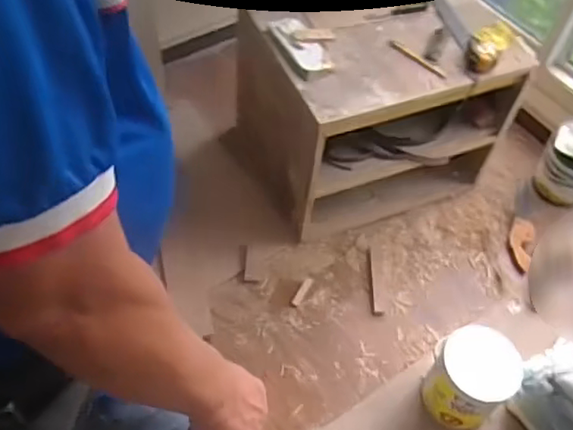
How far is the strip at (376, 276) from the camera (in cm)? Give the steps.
Edges: (374, 245), (379, 315)
Real size ≈ 18.7 cm
Size in the image = √((379 - 374)² + (315 - 245)²) = 70 px
Focal length ≈ 610 px
Distance from the camera = focal length × real size / size in the image = 610 × 18.7 / 70 = 163.0 cm
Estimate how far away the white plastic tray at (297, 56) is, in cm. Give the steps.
Edges: (272, 21), (315, 76)
Real size ≈ 16.5 cm
Size in the image = √((315 - 272)² + (76 - 21)²) = 70 px
Distance from the camera = focal length × real size / size in the image = 610 × 16.5 / 70 = 143.8 cm
